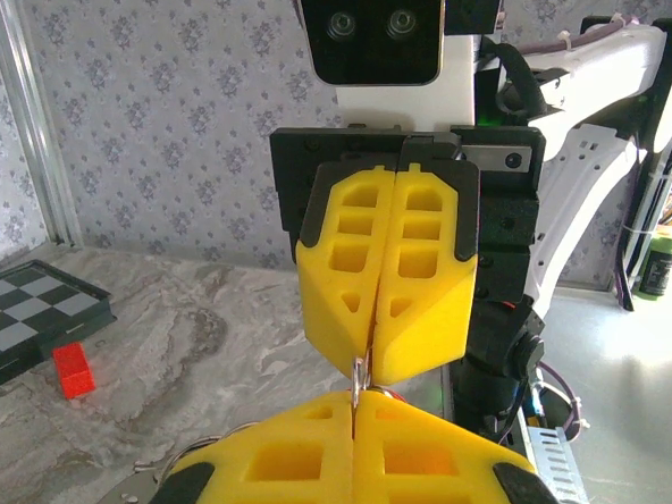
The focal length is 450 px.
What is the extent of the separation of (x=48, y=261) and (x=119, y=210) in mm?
157

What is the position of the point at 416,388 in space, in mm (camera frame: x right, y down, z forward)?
(95, 162, 525)

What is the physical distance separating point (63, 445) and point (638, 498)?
0.556 meters

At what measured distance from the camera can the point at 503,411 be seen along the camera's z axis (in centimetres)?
47.0

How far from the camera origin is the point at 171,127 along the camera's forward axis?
0.772 m

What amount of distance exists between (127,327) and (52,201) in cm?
40.0

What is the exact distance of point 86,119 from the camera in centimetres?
79.1

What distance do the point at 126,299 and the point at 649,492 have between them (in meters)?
0.685

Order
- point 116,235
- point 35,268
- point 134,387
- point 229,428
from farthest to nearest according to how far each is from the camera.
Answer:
point 116,235, point 35,268, point 134,387, point 229,428

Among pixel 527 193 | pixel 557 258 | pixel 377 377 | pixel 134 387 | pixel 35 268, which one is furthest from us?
pixel 35 268

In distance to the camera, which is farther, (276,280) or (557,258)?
(276,280)

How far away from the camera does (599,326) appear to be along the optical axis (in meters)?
0.647

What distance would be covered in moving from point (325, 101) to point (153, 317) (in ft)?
1.367

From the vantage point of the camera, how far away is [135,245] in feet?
2.936

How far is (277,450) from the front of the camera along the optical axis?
0.235 ft

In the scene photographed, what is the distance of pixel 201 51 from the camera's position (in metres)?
0.706

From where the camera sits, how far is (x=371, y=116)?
171mm

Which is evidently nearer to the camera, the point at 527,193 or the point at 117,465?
the point at 527,193

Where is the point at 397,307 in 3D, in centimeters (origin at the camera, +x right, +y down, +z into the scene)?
(1.6, 1.4, 11.4)

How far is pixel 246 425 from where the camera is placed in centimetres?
47.2

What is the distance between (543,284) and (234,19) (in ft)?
1.911

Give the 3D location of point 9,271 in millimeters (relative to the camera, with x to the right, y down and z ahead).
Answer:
(-473, 29, 648)

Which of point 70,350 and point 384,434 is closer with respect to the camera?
point 384,434
